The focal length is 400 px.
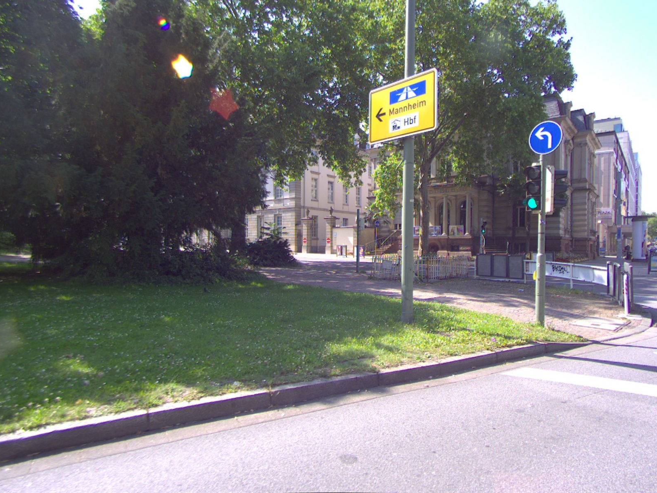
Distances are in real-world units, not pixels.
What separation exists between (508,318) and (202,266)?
9284mm

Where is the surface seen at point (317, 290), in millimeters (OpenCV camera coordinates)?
(-283, 1126, 10757)

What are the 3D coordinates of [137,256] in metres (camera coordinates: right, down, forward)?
(-5.57, 0.28, 11.90)

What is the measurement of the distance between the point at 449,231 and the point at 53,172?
32.6 meters

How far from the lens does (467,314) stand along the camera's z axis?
7.95 meters

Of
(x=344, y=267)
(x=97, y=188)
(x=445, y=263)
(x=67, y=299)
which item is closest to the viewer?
(x=67, y=299)

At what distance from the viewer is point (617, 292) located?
32.1 feet

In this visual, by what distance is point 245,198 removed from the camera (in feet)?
41.7

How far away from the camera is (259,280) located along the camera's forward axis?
42.5ft

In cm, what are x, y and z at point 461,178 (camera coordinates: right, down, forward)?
(1148, -566, 3465)

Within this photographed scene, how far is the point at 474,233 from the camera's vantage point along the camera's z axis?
119 ft

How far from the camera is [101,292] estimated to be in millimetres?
9230

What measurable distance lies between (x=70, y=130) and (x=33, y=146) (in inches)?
43.4

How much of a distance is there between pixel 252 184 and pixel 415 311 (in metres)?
6.25

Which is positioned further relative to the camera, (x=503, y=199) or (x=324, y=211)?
(x=324, y=211)

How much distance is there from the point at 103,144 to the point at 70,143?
126cm

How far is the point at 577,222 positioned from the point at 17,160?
43.4 meters

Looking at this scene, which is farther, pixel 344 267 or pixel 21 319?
pixel 344 267

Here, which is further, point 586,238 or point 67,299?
point 586,238

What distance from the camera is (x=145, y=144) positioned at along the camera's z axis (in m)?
10.4

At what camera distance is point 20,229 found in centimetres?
1530

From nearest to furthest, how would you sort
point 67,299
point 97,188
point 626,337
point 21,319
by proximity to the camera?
1. point 21,319
2. point 626,337
3. point 67,299
4. point 97,188

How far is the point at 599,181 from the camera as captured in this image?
57772mm
